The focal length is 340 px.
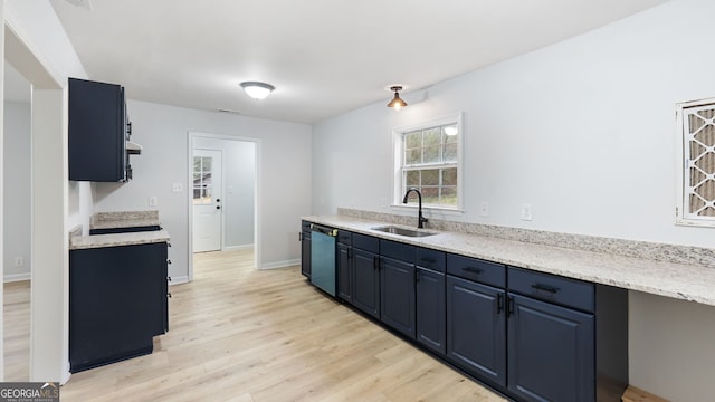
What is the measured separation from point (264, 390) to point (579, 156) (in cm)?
258

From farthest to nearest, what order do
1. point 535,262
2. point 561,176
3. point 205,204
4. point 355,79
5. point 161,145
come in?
point 205,204 > point 161,145 > point 355,79 > point 561,176 > point 535,262

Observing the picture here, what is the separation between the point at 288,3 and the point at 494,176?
1980 mm

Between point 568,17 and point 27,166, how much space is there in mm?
6217

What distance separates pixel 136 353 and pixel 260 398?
118 cm

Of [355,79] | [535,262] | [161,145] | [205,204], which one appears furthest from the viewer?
[205,204]

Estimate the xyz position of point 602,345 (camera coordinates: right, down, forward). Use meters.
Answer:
(1.26, 0.74, 1.72)

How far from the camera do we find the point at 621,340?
6.29ft

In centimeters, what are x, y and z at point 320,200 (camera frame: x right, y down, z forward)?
(-59, -1, 532)

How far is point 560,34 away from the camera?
224 centimetres

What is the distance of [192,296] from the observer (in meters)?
3.91

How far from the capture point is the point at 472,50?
2516 millimetres

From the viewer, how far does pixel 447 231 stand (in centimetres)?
313

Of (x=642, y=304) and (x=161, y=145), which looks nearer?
(x=642, y=304)

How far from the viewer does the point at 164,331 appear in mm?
2646

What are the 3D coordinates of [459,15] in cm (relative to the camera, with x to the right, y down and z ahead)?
(62, -112, 202)

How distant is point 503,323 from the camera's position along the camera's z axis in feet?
6.67

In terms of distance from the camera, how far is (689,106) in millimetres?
1808

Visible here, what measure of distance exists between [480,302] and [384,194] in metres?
2.01

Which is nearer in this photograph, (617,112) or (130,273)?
(617,112)

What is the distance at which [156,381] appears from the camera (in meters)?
2.23

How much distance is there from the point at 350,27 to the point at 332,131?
2.83 meters

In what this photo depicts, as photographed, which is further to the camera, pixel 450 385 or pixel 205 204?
pixel 205 204
